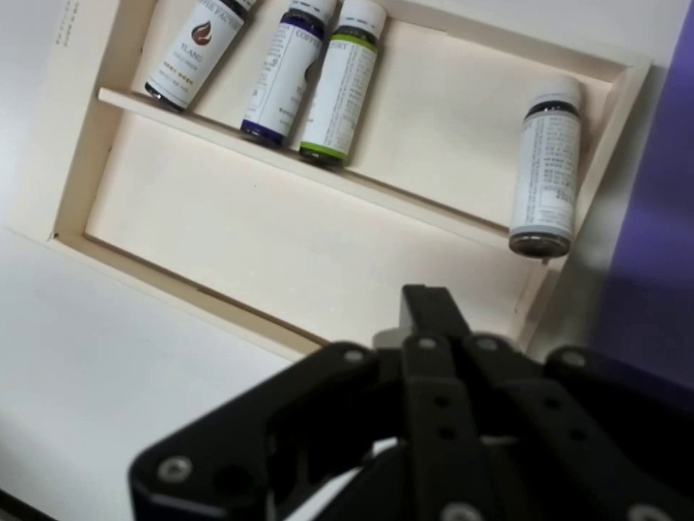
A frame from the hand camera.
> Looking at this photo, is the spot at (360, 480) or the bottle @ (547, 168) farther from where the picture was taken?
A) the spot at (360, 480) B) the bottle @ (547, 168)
B
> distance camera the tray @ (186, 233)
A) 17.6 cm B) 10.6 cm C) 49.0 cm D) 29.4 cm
D
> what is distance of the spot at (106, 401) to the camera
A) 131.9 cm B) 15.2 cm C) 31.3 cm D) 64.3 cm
C
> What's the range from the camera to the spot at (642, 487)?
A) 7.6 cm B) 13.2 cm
A
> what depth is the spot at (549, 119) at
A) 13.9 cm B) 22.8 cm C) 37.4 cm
B
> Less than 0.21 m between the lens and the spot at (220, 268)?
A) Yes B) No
B
